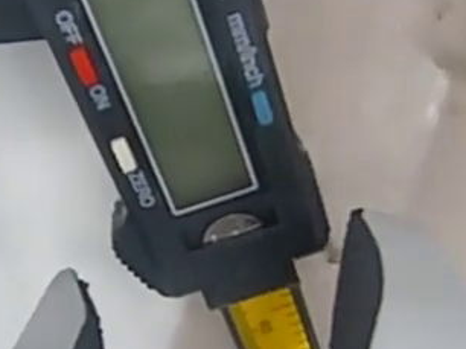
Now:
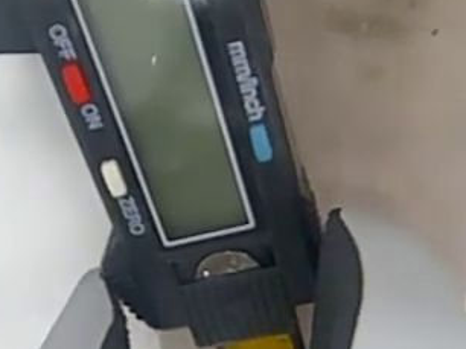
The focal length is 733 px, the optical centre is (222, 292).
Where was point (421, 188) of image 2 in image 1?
[458, 213]
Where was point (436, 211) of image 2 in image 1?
[463, 234]
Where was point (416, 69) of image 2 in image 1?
out of view
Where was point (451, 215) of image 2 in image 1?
out of view
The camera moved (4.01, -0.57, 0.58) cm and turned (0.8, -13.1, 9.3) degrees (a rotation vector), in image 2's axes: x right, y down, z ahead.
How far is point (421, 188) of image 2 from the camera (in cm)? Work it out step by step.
In image 1: (458, 213)
Lens distortion: small
Without the rotation = (458, 213) rotated by (-0.8, 13.1, -9.3) degrees = (642, 160)
Shift in x = 642 - 421 = 221 px
Pixels from centre = 642 - 222 = 420 px
Depth = (focal length * move right - pixels from centre * move ahead) / shift = (733 * 4.01 - 420 * 0.58) / 221 = (2939.33 - 243.6) / 221 = 2695.73 / 221 = 12.2 cm
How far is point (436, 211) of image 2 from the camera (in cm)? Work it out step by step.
In image 1: (463, 234)
Lens distortion: small
Without the rotation = (463, 234) rotated by (-0.8, 13.1, -9.3) degrees = (653, 182)
Shift in x = 653 - 436 = 217 px
Pixels from centre = 653 - 222 = 431 px
Depth = (focal length * move right - pixels from centre * move ahead) / shift = (733 * 4.01 - 431 * 0.58) / 217 = (2939.33 - 249.98) / 217 = 2689.35 / 217 = 12.4 cm
